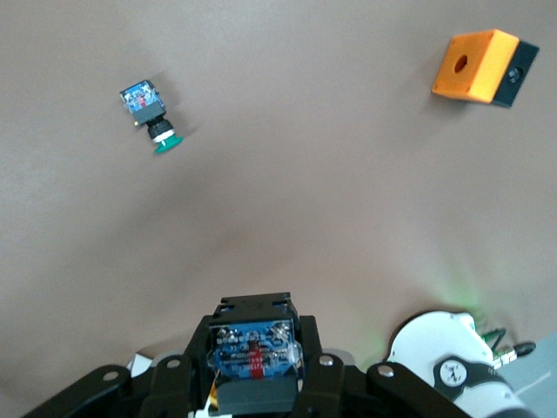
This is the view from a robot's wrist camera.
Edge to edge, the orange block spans 9.8 cm.
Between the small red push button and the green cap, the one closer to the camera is the small red push button.
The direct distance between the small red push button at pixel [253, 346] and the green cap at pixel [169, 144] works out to 31.5 cm.
